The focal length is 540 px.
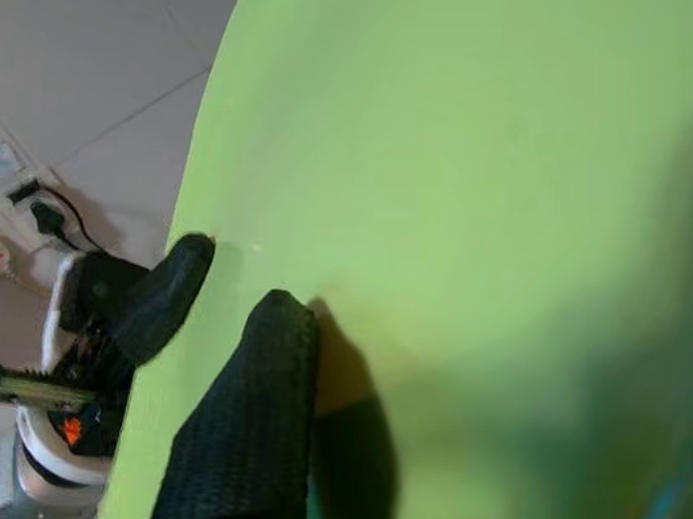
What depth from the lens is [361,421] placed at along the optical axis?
85 millimetres

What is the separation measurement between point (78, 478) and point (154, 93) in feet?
2.029

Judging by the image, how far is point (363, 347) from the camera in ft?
0.300

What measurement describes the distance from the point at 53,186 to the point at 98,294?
48.7cm

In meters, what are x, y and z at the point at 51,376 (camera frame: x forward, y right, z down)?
(0.217, -0.124, 0.049)

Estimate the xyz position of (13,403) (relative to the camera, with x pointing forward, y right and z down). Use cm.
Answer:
(20.3, -13.2, 5.7)

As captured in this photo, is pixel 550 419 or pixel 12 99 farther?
pixel 12 99

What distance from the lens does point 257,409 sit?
66 millimetres

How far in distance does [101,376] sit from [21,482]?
0.080m

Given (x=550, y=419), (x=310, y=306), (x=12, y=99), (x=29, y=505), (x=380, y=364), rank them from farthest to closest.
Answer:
1. (x=12, y=99)
2. (x=29, y=505)
3. (x=310, y=306)
4. (x=380, y=364)
5. (x=550, y=419)

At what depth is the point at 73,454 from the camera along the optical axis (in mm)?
236

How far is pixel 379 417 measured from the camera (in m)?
0.083

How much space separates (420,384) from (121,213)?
714mm

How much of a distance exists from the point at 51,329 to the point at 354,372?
229 millimetres

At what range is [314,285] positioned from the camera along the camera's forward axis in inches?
4.35

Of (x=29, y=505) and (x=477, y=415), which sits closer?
(x=477, y=415)

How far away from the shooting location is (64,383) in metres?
0.217

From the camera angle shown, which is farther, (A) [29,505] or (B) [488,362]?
(A) [29,505]

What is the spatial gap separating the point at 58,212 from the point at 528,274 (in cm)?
72.3

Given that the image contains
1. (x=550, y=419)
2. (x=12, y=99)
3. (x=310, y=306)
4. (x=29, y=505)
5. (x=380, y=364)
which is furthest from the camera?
(x=12, y=99)

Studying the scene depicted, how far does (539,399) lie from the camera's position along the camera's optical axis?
2.52 inches

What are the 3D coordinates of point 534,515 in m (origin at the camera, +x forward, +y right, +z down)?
(0.062, 0.022, 0.030)

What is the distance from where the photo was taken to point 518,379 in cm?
6.6
